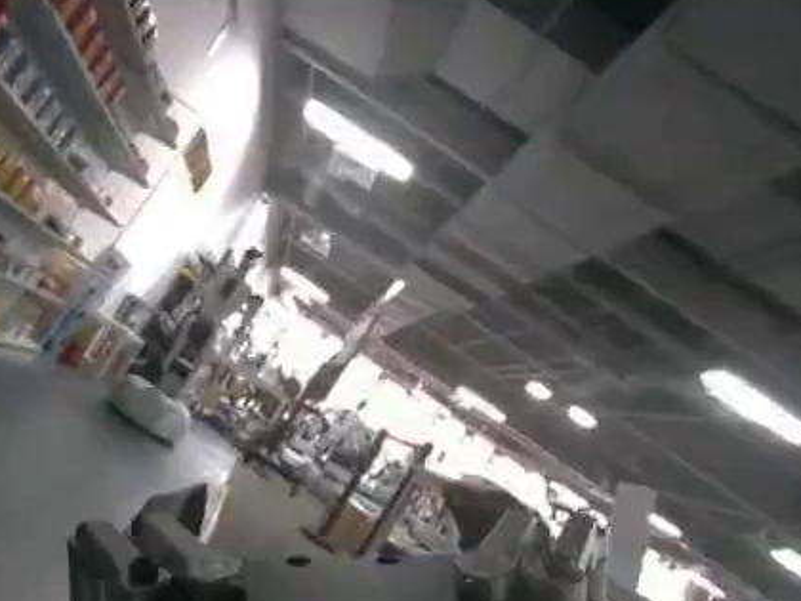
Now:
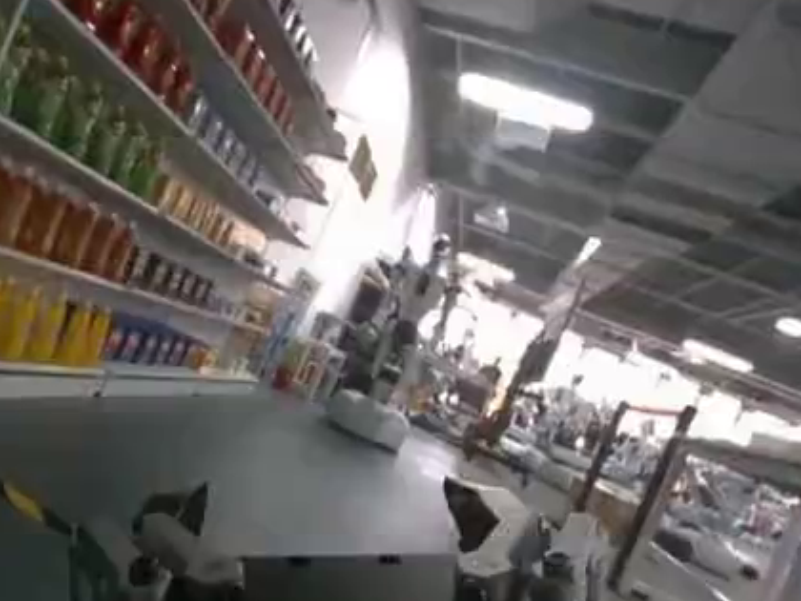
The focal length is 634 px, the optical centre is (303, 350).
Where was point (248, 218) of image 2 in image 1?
[55, 180]
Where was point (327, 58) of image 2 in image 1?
[174, 44]
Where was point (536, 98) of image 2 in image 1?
[370, 141]
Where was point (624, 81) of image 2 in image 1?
[443, 148]
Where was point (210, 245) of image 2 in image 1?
[2, 197]
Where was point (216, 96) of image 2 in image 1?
[38, 45]
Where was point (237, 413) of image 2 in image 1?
[3, 380]
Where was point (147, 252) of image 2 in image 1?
out of view
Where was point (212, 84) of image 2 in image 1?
[33, 32]
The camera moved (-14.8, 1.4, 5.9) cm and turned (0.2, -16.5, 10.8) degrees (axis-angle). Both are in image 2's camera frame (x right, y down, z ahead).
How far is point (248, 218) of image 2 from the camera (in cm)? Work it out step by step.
Same point in image 1: (55, 180)
Lens distortion: small
Corrected for the turn = (55, 180) rotated by (-0.2, 16.5, -10.8) degrees = (224, 224)
Parallax in x = 224 - 248 = -24 px
Pixels from centre = 224 - 303 = -79 px
Depth = (focal length * move right - pixels from centre * move ahead) / parallax = (634 * (-14.8) - (-79) * 5.9) / (-24) = (-9383.2 - (-466.1)) / (-24) = -8917.1 / (-24) = 371.5 cm
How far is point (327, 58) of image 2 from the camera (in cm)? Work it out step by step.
Same point in image 1: (174, 44)
Lens distortion: small
Corrected for the turn = (174, 44) rotated by (-0.2, 16.5, -10.8) degrees = (304, 67)
Parallax in x = 304 - 327 = -23 px
Pixels from centre = 304 - 303 = 1 px
Depth = (focal length * move right - pixels from centre * move ahead) / parallax = (634 * (-14.8) - 1 * 5.9) / (-23) = (-9383.2 - 5.9) / (-23) = -9389.1 / (-23) = 408.2 cm
